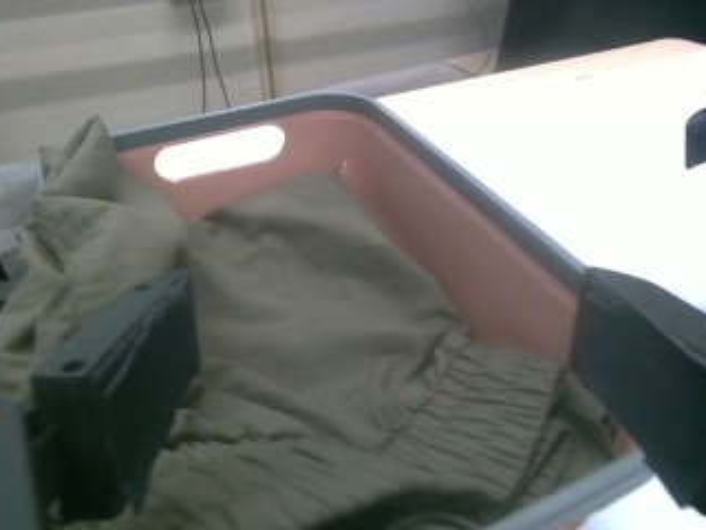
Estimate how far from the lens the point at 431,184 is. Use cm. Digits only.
25.7

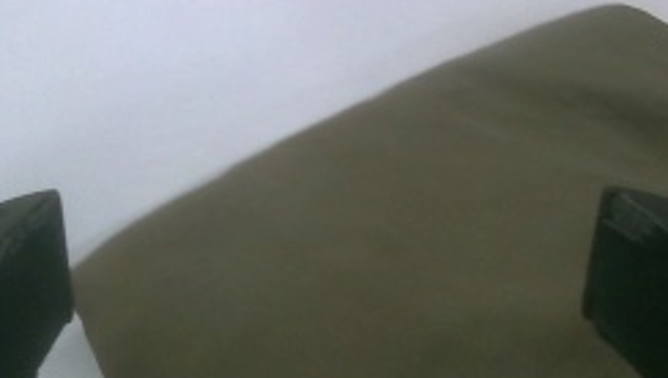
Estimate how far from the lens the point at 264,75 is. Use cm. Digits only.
22.3

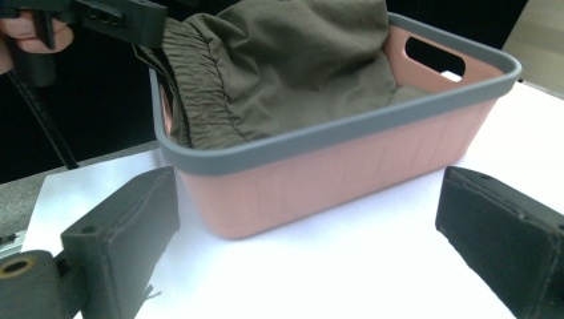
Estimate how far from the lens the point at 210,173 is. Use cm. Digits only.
15.3

